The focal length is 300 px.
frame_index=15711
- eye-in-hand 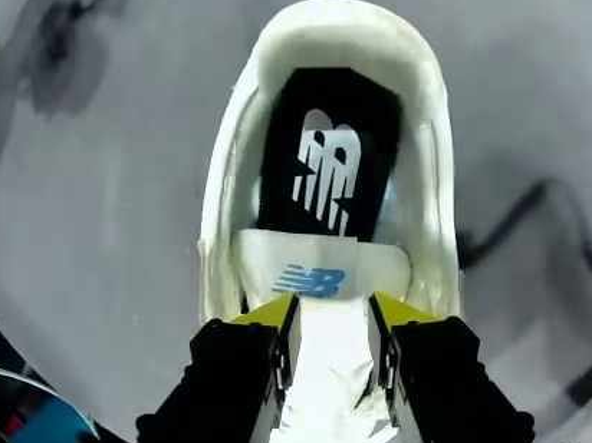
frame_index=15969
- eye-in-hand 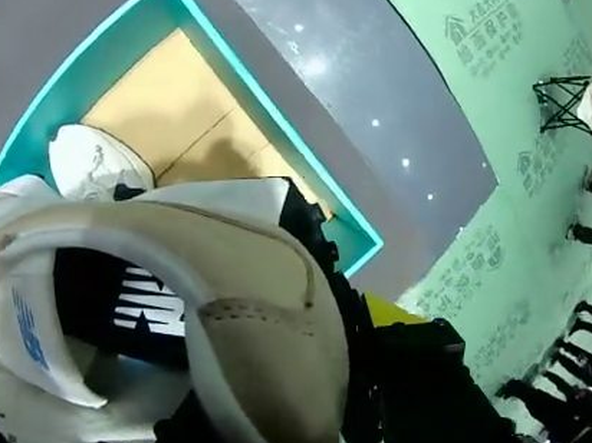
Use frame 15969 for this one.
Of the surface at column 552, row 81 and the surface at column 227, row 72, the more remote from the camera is the surface at column 552, row 81.
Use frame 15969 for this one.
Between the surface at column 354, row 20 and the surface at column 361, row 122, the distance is 46.5 cm.
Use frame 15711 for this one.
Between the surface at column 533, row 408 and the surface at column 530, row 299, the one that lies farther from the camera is the surface at column 533, row 408.
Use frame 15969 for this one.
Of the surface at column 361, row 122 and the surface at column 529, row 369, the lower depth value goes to the surface at column 361, row 122.
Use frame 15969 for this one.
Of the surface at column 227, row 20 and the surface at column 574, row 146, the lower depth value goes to the surface at column 227, row 20.
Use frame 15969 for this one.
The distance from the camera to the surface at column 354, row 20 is 109.0 cm.
